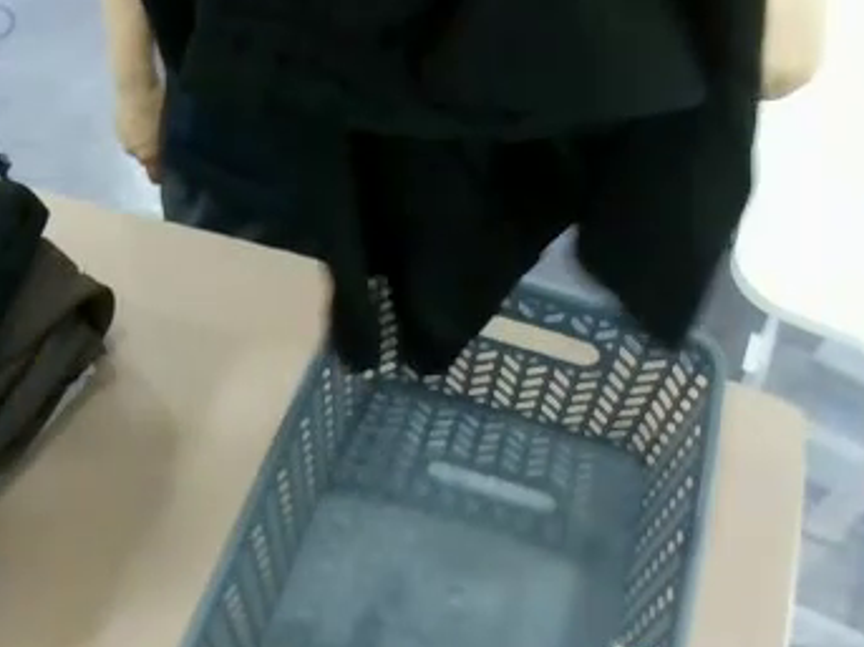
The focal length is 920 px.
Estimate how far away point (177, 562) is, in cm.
55.7
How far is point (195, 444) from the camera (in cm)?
60.1
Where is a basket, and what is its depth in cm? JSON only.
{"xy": [459, 534], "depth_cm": 57.5}
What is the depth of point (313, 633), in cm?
53.6
